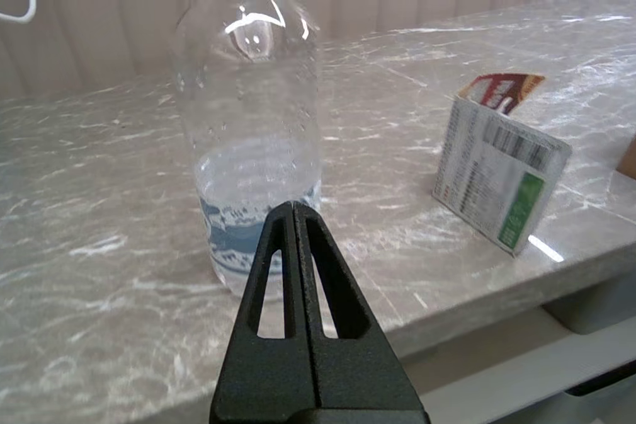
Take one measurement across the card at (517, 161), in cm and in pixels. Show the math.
Actual size ≈ 8.0 cm
Edges: (446, 127), (558, 180)
Apparent size = √((558 - 446)² + (180 - 127)²) = 124 px
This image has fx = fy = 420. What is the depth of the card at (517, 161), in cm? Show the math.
Depth = focal length × actual size / apparent size = 420 × 8.0 / 124 = 27.1 cm
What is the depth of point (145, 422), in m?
0.204
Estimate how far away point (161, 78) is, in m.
0.586
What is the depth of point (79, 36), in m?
0.524
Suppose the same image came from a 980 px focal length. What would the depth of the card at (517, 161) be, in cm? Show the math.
Depth = focal length × actual size / apparent size = 980 × 8.0 / 124 = 63.2 cm
